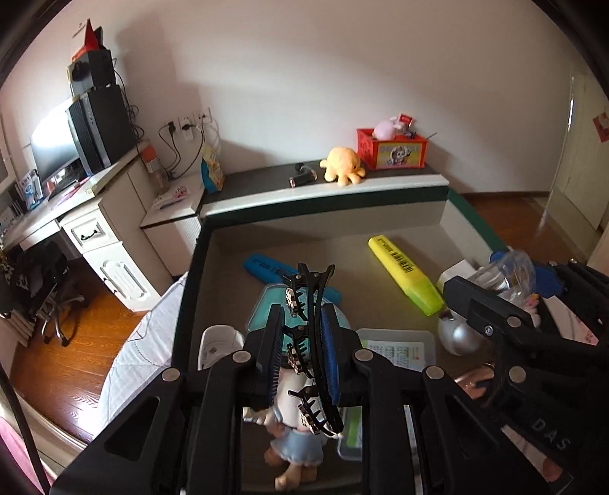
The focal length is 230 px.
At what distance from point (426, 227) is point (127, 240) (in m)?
1.006

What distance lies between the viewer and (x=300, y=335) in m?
0.109

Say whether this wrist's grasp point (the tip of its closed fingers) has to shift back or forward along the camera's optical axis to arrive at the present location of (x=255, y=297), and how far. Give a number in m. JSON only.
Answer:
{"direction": "forward", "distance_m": 0.078}

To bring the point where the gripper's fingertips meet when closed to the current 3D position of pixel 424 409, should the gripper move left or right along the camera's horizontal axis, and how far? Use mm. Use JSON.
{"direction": "right", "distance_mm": 40}

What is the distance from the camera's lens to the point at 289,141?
111.0cm

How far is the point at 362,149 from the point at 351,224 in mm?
1023

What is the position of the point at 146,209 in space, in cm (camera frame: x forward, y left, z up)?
(93.3, 72.6, 19.9)

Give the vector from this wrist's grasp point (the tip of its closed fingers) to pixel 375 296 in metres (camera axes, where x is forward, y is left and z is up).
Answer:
(0.068, -0.068, -0.006)

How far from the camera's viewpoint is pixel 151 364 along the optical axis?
0.164 meters

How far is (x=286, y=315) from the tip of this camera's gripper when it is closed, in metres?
0.012

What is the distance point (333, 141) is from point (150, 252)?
1.074 meters

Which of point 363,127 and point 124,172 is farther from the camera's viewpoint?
point 363,127

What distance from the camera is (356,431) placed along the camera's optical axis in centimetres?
9.9

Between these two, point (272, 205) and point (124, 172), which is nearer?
point (272, 205)

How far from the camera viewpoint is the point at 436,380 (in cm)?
6.0

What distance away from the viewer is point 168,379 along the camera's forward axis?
0.061 metres

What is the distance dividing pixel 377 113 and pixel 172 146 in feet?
3.561

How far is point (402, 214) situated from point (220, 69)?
1.089m

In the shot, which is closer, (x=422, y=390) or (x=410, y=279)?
(x=422, y=390)

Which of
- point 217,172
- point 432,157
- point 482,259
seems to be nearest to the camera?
point 482,259

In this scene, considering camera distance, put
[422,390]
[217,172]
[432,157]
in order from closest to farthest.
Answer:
[422,390], [217,172], [432,157]

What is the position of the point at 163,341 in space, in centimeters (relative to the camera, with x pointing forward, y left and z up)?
(18.2, 12.8, -8.5)

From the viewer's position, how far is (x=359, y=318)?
0.607 feet

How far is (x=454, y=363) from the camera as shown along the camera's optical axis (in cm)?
14.0

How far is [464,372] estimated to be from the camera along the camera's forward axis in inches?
5.19

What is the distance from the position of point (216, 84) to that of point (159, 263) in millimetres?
908

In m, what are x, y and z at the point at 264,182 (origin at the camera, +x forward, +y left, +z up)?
(1.047, 0.162, 0.317)
